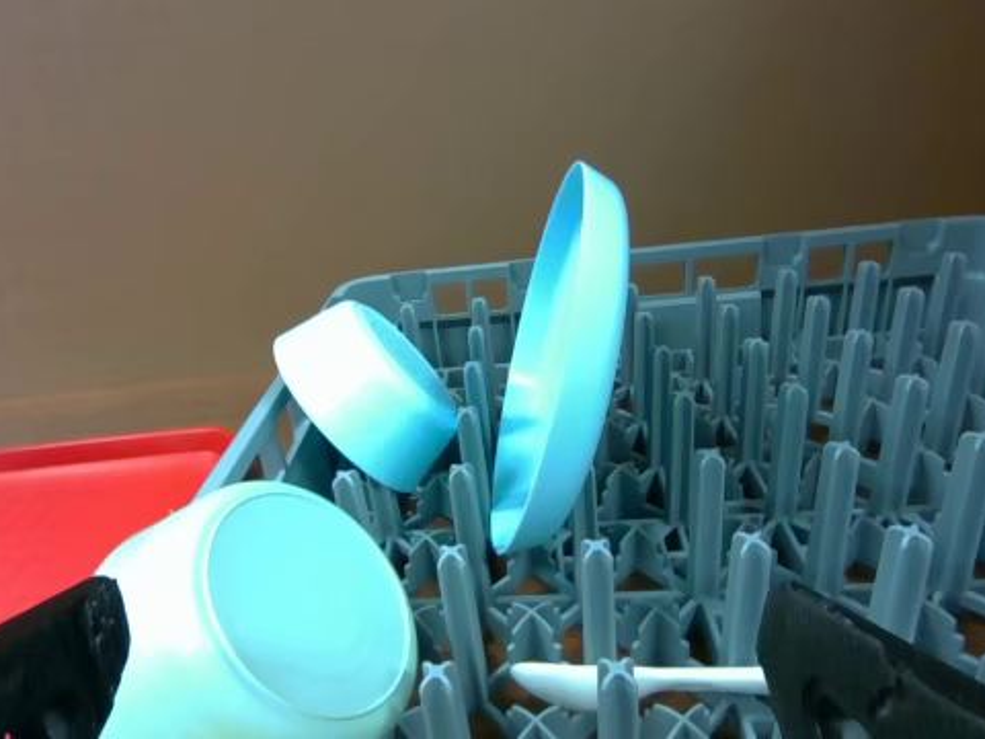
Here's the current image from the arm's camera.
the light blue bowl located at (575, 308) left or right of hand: right
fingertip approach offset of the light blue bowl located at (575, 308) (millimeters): 150
